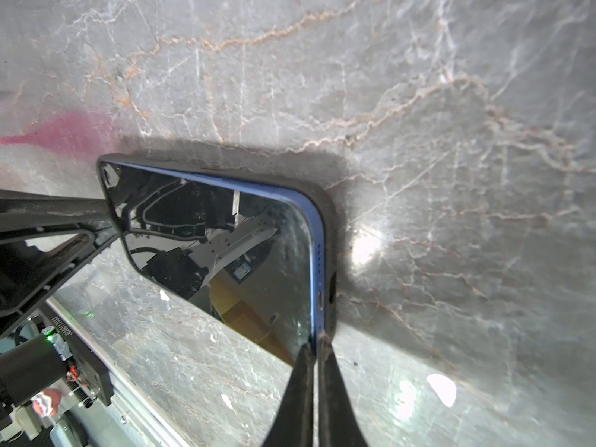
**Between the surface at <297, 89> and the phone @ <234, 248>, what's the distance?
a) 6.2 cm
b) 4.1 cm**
a

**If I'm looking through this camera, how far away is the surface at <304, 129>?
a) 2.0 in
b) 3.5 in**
b

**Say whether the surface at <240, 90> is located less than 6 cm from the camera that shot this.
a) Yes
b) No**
b

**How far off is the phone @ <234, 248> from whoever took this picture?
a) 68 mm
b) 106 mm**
b

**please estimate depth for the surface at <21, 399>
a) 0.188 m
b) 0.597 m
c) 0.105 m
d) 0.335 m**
d

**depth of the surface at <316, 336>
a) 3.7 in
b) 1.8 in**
a

